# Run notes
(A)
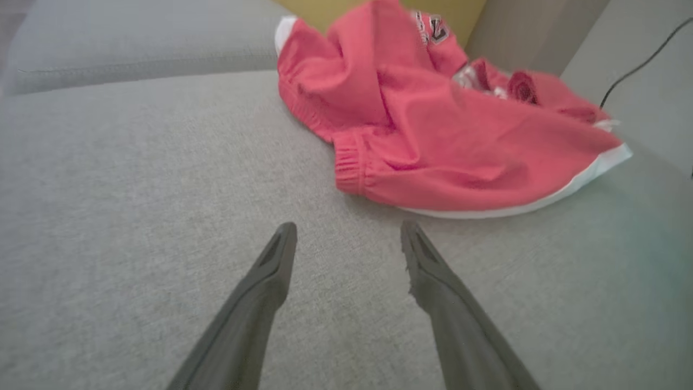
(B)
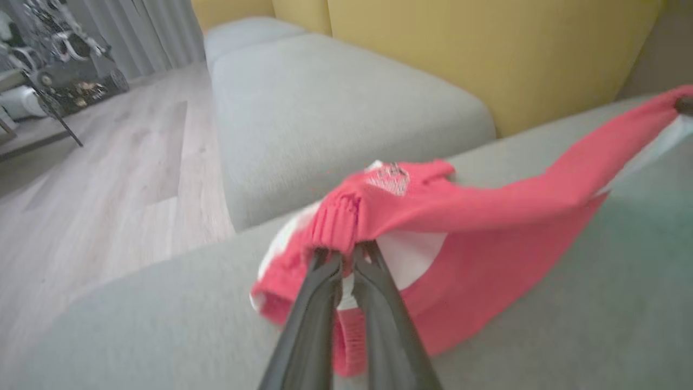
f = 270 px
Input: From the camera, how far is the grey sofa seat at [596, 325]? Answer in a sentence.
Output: The grey sofa seat at [596, 325] lies at roughly 17.1 cm from the camera.
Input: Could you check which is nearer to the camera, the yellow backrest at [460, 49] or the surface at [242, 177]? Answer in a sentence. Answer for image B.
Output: Between the surface at [242, 177] and the yellow backrest at [460, 49], the nearer to the camera turns out to be the surface at [242, 177].
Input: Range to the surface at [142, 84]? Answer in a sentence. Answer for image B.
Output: Looking through the camera, the surface at [142, 84] is about 246.0 cm away.
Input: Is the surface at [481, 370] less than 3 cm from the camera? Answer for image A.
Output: Nope.
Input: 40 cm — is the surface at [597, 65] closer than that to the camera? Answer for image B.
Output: Nope.
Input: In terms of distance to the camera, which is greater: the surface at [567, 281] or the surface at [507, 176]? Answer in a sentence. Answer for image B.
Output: Ranking the surface at [567, 281] and the surface at [507, 176] by depth, the farther comes out as the surface at [507, 176].
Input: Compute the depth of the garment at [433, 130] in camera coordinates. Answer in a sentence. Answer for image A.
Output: The garment at [433, 130] has a depth from the camera of 17.6 cm.
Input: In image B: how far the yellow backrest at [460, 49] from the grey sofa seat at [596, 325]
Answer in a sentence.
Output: The yellow backrest at [460, 49] and the grey sofa seat at [596, 325] are 63.4 cm apart.
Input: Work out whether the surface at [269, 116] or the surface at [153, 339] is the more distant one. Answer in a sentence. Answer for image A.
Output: Seen from the camera, of the surface at [269, 116] and the surface at [153, 339] the further one is the surface at [269, 116].
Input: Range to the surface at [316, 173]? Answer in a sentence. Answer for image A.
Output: As far as I can tell, the surface at [316, 173] is 18.8 cm from the camera.
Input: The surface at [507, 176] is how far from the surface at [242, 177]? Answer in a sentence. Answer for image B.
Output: The surface at [242, 177] and the surface at [507, 176] sit about 38.9 cm from each other.
